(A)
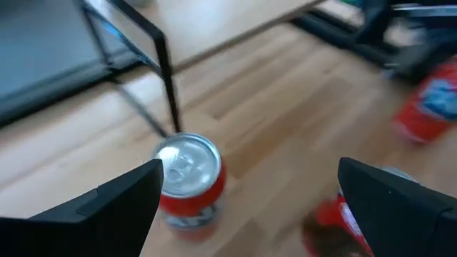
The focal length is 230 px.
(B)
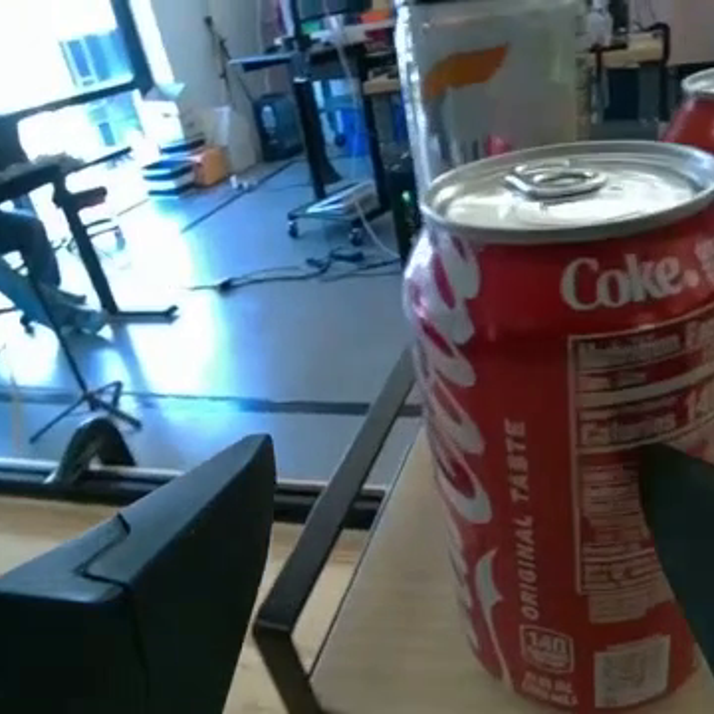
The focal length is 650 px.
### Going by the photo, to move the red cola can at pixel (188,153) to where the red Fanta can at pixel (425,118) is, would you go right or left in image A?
right

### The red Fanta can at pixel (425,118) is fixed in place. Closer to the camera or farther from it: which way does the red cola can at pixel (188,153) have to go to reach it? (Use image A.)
farther

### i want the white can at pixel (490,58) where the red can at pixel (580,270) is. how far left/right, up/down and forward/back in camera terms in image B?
0.005 m to the right / 0.068 m down / 0.072 m back

